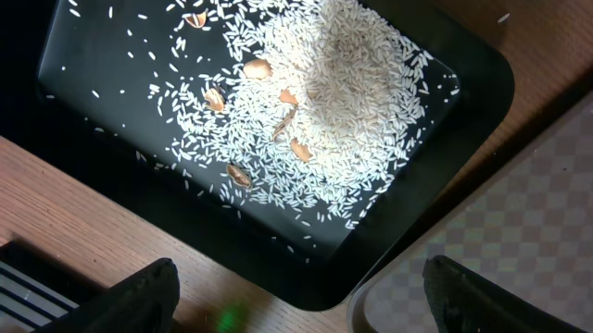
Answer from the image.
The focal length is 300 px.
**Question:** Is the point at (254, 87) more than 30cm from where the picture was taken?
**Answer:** no

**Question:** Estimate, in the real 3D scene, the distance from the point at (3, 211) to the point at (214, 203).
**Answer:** Around 19.0cm.

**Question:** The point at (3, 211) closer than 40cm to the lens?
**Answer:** yes

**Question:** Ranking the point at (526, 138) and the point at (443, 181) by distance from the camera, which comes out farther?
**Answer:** The point at (526, 138), I'd say.

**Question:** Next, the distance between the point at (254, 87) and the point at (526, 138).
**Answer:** ~17.8cm

